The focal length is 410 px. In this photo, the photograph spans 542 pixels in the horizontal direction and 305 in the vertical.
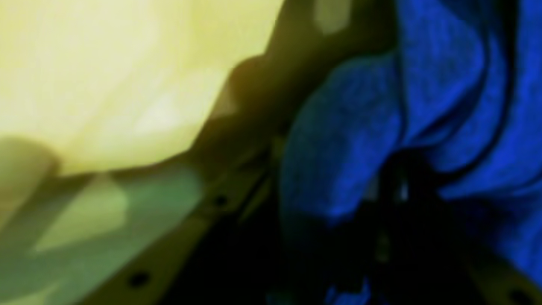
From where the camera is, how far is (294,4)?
4.02 inches

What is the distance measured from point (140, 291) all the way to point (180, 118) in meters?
0.052

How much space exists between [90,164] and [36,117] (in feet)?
0.053

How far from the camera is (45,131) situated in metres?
0.093

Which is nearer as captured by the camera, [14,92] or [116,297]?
[116,297]

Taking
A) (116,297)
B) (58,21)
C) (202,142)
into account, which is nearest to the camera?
(116,297)

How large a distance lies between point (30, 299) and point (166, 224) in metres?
0.038

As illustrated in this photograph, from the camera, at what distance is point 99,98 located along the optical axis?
94 millimetres

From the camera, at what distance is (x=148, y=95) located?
99 mm

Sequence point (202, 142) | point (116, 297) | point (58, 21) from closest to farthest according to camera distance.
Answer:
point (116, 297), point (58, 21), point (202, 142)

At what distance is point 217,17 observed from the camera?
0.315 ft

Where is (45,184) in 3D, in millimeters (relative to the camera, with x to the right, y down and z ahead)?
(-50, 7, 100)

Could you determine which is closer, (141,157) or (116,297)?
(116,297)

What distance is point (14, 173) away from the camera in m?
0.095

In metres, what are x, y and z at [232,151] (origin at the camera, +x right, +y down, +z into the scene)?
(-0.010, 0.000, 0.119)

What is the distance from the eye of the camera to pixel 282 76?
0.369ft

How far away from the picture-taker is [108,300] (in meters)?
0.061

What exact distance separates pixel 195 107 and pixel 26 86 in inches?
1.36

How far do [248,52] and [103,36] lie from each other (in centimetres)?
3.3

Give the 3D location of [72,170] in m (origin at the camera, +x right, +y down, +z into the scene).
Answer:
(-0.045, 0.004, 0.101)

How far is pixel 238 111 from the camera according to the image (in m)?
0.112
